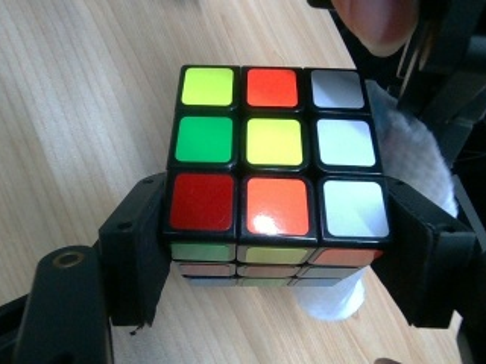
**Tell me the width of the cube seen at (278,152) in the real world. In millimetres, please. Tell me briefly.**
Just about 48 mm.

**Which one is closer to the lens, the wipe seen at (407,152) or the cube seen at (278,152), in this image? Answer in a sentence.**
It's the cube.

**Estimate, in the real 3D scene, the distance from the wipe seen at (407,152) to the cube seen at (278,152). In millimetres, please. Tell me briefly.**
Estimated: 53 mm.

